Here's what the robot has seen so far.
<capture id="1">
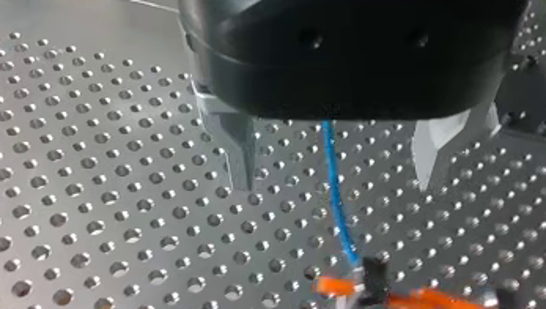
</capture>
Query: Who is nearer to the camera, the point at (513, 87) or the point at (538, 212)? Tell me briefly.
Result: The point at (538, 212) is closer.
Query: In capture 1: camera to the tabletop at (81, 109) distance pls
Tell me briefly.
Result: 32 centimeters, roughly.
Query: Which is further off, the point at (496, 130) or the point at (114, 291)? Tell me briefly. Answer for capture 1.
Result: The point at (496, 130) lies farther out.
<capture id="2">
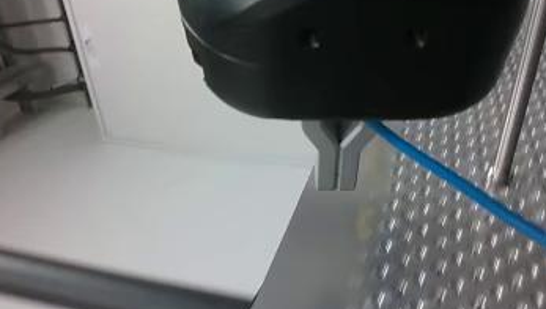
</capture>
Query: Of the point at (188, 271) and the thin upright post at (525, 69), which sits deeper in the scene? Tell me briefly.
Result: Probably the point at (188, 271).
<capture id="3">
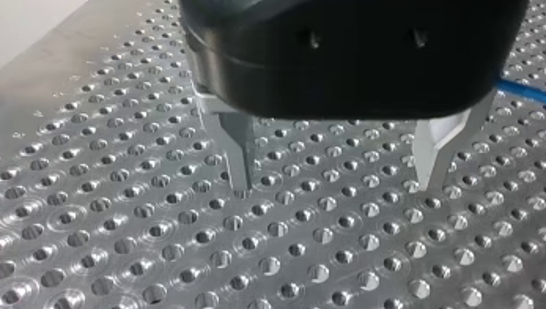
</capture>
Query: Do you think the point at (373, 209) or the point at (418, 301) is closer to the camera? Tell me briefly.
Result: The point at (418, 301) is closer to the camera.
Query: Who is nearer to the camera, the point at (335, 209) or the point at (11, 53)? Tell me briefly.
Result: It's the point at (335, 209).
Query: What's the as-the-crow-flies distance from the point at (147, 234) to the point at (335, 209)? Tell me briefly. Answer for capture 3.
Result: It comes to 8 centimeters.
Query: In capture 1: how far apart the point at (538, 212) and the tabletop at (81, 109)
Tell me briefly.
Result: 31 centimeters
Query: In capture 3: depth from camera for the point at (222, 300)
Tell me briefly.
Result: Its depth is about 18 centimeters.
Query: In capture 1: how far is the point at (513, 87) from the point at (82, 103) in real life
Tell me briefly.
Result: 33 centimeters
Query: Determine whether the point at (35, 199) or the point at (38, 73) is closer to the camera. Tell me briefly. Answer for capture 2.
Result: That's the point at (35, 199).
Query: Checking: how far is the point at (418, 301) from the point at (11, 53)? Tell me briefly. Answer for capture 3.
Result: Estimated: 159 centimeters.
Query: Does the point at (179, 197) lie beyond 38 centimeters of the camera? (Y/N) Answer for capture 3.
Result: N
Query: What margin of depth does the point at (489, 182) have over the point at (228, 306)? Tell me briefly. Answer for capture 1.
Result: Close to 8 centimeters.
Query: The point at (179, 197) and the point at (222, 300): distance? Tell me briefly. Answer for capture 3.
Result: About 6 centimeters.
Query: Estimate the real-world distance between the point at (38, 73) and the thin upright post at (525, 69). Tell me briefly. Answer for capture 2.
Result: Around 195 centimeters, point to point.
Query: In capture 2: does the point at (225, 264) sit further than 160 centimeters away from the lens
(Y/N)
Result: N
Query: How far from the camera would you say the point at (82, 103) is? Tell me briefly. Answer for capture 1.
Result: 32 centimeters from the camera.
